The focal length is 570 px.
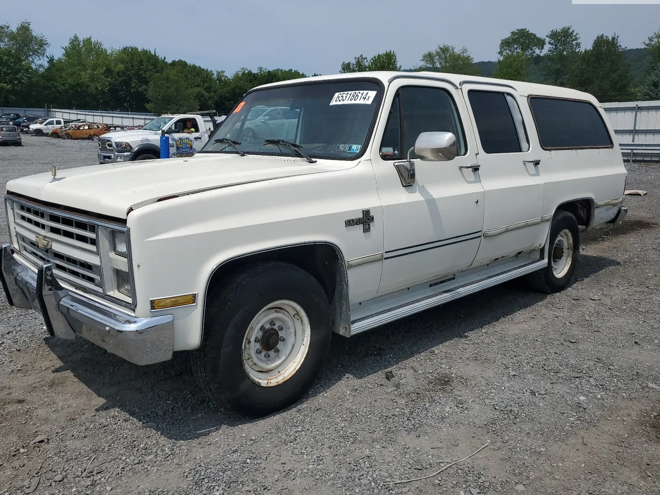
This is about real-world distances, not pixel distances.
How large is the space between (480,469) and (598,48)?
77.4 meters

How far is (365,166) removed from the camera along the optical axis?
3900 mm

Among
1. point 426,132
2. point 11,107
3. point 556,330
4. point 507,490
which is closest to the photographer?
point 507,490

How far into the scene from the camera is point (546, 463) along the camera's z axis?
3159 mm

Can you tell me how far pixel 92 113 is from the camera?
59.8 meters

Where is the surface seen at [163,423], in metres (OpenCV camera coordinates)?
(-1.03, 1.09, 3.50)

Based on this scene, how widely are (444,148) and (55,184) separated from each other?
8.31ft

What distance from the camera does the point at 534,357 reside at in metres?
4.54

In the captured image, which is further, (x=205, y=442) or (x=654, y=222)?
(x=654, y=222)

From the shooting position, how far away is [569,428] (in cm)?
352

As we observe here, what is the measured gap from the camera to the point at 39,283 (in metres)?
3.34

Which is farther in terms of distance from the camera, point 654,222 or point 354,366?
point 654,222

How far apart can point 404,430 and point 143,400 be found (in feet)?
5.62

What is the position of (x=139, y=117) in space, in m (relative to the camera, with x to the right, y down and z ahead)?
(-17.57, -11.94, 52.21)

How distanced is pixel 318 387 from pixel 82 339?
6.89ft

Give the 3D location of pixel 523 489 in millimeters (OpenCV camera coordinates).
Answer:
(989, 1240, 2932)

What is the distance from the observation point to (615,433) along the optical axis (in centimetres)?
347

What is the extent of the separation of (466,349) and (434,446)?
152cm

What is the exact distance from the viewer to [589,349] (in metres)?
4.72

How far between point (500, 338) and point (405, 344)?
0.86m

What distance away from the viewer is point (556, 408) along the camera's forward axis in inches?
148

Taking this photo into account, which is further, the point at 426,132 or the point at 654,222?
the point at 654,222

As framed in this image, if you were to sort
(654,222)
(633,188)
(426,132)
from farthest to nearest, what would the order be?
(633,188) > (654,222) > (426,132)
